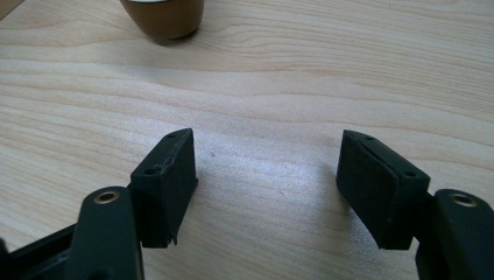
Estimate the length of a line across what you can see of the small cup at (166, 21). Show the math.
Real size ≈ 3.4 cm
Opposite edges: (134, 21), (200, 21)
Size in the image = 200 - 134 = 66 px
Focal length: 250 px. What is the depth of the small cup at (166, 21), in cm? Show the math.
Distance = focal length * real size / size in the image = 250 * 3.4 / 66 = 12.9 cm
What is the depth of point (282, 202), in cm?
10.2
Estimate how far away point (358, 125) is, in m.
0.120
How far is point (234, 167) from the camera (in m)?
0.109
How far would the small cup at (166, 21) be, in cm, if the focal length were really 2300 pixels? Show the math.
Distance = focal length * real size / size in the image = 2300 * 3.4 / 66 = 118.5 cm
